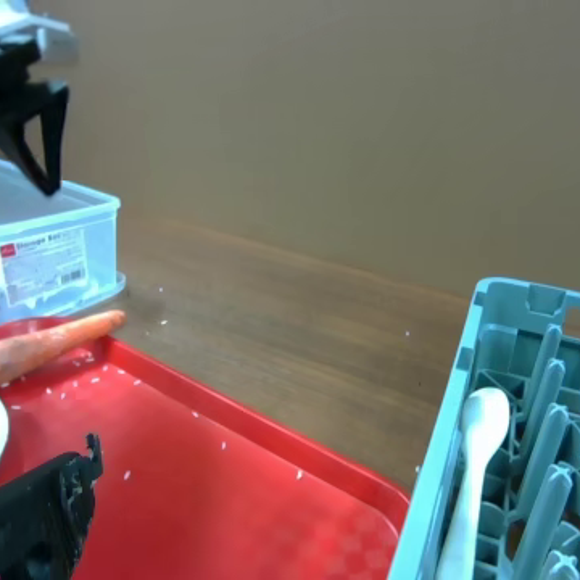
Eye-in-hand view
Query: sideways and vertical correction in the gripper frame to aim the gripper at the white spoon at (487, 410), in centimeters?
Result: 8.9 cm right, 13.2 cm down
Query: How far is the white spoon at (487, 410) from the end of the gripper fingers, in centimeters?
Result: approximately 25.0 cm
